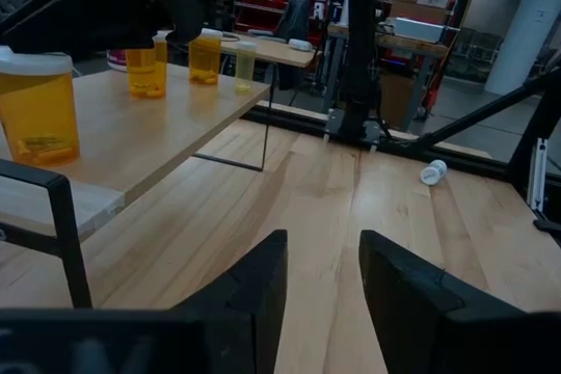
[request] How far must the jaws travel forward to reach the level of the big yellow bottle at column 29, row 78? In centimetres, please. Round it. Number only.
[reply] 10
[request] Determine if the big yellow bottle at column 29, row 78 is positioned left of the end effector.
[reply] Yes
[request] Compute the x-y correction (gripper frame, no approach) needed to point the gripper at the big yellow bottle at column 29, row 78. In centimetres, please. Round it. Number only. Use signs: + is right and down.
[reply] (-16, -5)
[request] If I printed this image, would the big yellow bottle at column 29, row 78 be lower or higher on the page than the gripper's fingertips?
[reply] Higher
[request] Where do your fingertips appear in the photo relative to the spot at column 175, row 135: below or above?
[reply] Below
